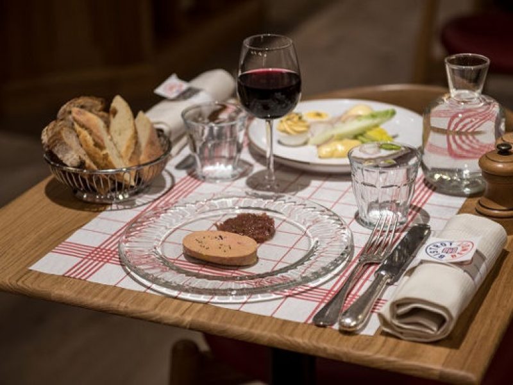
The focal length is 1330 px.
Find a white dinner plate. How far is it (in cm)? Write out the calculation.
Location: (336, 108)
Opposite edges: (254, 147), (420, 120)
Apparent size = √((420 - 254)² + (147 - 120)²) = 168 px
Physical size ≈ 23.6 cm
Depth = focal length · physical size / apparent size = 1330 · 23.6 / 168 = 186.8 cm
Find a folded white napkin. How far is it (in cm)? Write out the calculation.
Location: (443, 284)
Opposite edges: (397, 335), (496, 222)
Apparent size = √((496 - 397)² + (335 - 222)²) = 150 px
Physical size ≈ 15.8 cm
Depth = focal length · physical size / apparent size = 1330 · 15.8 / 150 = 140.1 cm
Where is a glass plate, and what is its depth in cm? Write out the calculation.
Location: (217, 283)
Opposite edges: (119, 253), (352, 243)
Apparent size = √((352 - 119)² + (253 - 243)²) = 233 px
Physical size ≈ 27.0 cm
Depth = focal length · physical size / apparent size = 1330 · 27.0 / 233 = 154.1 cm
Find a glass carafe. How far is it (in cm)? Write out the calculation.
Location: (461, 128)
Opposite edges: (449, 193), (472, 54)
Apparent size = √((472 - 449)² + (193 - 54)²) = 141 px
Physical size ≈ 17.6 cm
Depth = focal length · physical size / apparent size = 1330 · 17.6 / 141 = 166.0 cm
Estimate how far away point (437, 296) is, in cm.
139.1
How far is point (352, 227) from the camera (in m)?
1.62
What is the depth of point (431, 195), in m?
1.69
